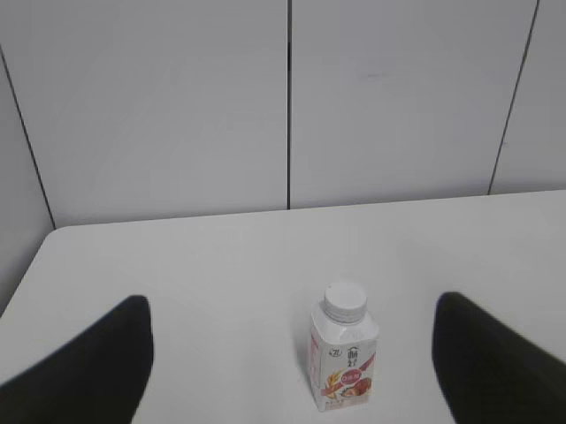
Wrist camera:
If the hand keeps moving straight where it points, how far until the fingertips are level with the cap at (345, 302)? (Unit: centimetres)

20.2 centimetres.

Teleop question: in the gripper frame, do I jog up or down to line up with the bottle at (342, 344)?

Down.

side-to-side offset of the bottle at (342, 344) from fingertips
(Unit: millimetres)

45 millimetres to the right.

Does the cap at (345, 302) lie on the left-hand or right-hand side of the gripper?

Right.

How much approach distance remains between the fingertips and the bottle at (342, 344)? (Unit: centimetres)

18.9 centimetres.

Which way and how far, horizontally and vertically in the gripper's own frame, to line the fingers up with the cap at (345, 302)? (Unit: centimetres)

4.7 centimetres to the right, 13.2 centimetres down.

